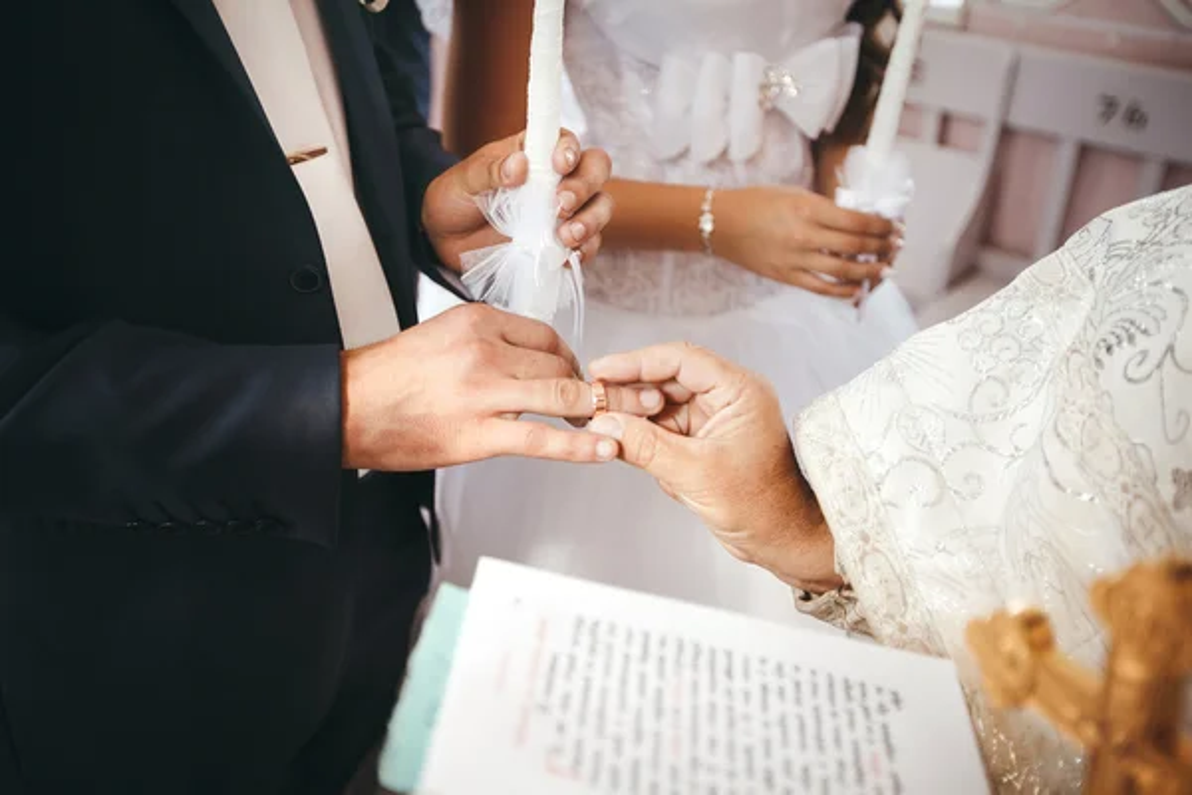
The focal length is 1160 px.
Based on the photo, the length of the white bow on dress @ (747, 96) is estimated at 190 mm.
